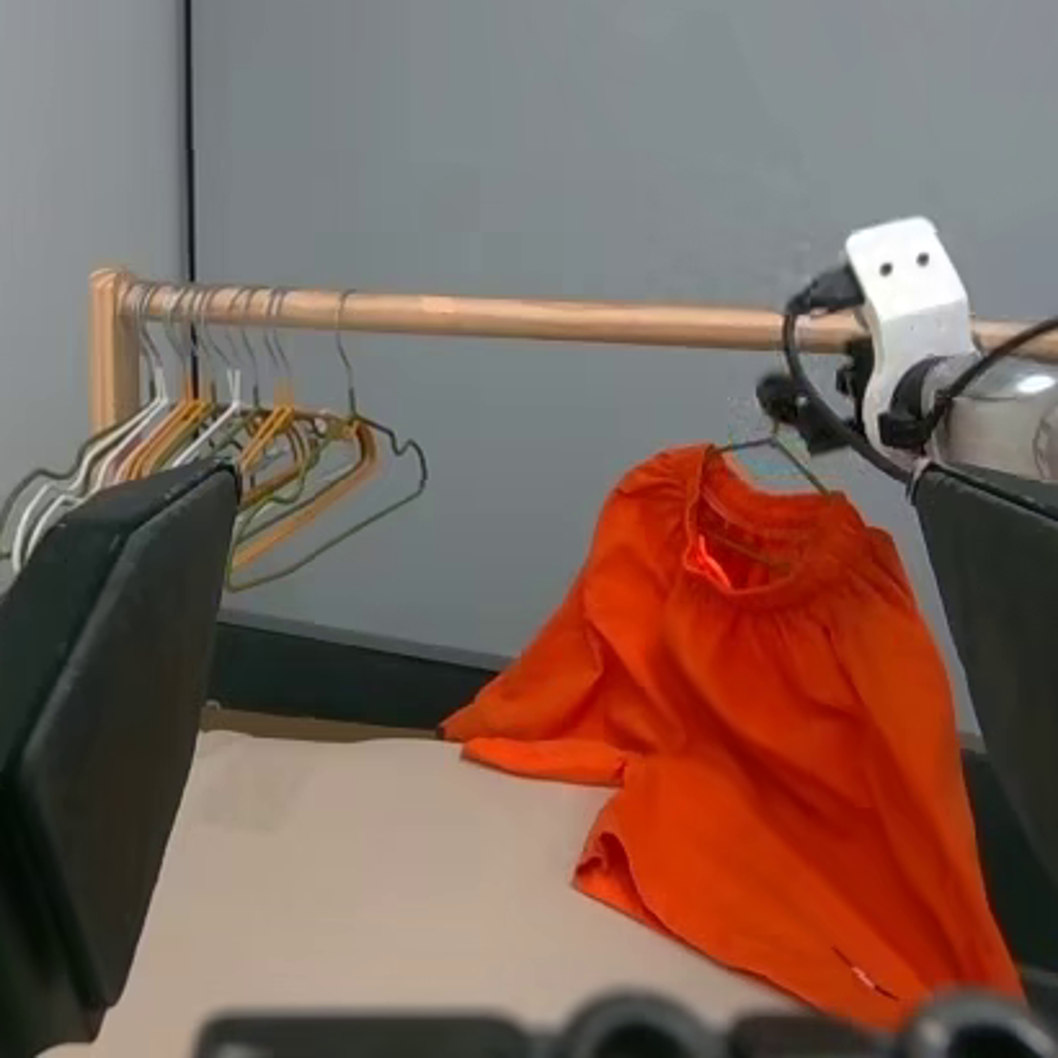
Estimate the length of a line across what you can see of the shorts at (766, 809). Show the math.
Physical size ≈ 23.1 cm
Edge pixels: (674, 938), (915, 605)
Apparent size = √((915 − 674)² + (938 − 605)²) = 411 px
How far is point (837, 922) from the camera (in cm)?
53.0
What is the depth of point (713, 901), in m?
0.54
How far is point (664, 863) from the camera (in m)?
0.56
